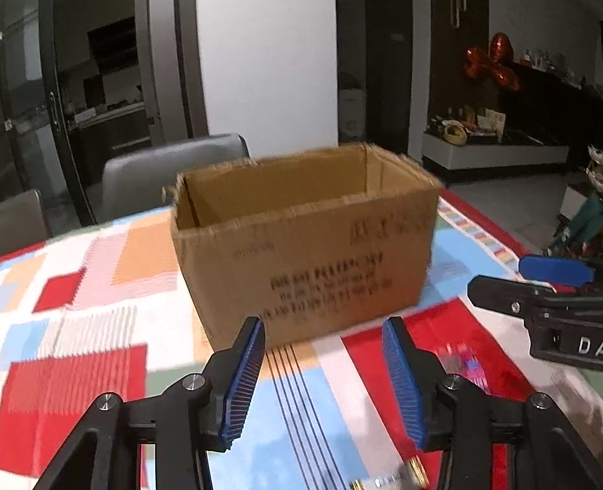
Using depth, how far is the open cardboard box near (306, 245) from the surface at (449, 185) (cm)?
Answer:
241.9 centimeters
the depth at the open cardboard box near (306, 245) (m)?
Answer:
0.238 meters
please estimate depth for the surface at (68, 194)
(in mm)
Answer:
1271 millimeters
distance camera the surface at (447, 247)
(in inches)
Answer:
16.8 inches
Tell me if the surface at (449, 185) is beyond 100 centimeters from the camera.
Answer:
Yep
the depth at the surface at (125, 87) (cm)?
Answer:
279.6 centimeters
